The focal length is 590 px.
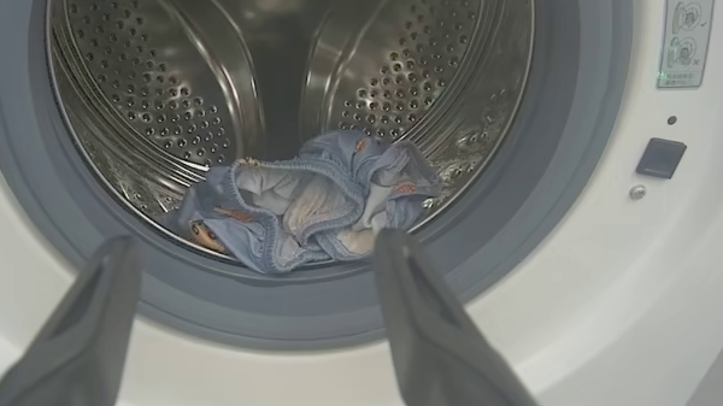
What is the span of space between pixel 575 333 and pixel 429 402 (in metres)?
0.340

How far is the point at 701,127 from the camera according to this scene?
13.57 inches

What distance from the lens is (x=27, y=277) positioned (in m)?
0.313

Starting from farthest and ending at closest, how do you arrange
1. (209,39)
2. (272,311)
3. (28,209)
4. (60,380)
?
(209,39)
(272,311)
(28,209)
(60,380)

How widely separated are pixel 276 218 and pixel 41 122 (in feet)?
0.608

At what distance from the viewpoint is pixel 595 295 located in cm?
38.8

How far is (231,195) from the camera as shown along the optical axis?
0.408m

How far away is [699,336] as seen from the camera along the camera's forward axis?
1.300ft

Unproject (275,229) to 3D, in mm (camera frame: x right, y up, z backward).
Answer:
(-62, -20, -421)

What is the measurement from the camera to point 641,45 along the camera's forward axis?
0.317 meters

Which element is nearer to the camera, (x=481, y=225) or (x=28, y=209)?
(x=28, y=209)

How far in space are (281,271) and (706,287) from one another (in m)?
0.264

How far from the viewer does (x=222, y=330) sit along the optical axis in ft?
1.169

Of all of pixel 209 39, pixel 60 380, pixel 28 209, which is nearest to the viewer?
pixel 60 380

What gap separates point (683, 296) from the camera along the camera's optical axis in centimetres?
37.8

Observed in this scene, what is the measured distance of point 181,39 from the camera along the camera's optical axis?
0.612 m

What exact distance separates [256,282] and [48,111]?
0.576ft

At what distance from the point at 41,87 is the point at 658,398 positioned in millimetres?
432

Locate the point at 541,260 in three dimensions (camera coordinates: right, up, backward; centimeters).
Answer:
(10.8, -3.5, -37.3)

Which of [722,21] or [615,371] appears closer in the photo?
[722,21]

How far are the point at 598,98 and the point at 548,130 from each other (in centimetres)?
3.0

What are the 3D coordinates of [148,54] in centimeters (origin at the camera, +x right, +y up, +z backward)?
(-23.3, 16.4, -61.7)
